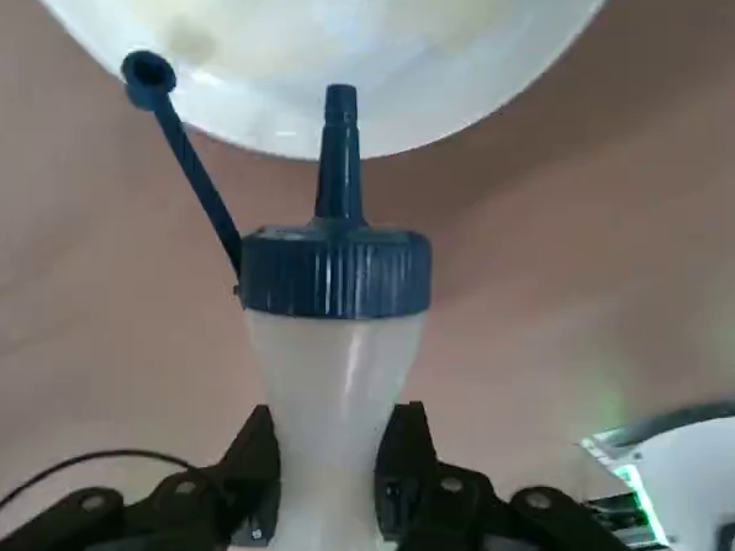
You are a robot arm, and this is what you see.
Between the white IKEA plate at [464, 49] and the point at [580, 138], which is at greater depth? the point at [580, 138]
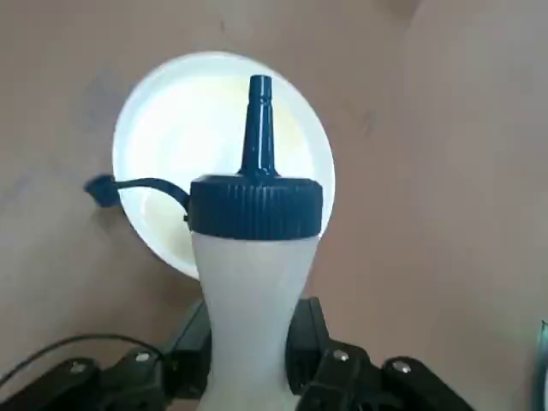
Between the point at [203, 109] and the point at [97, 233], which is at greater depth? the point at [203, 109]
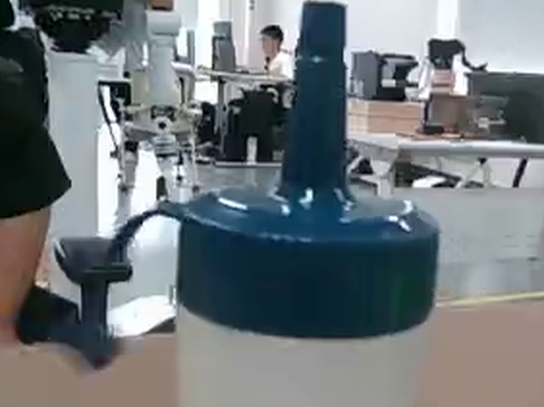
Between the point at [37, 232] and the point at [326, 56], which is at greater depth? the point at [37, 232]
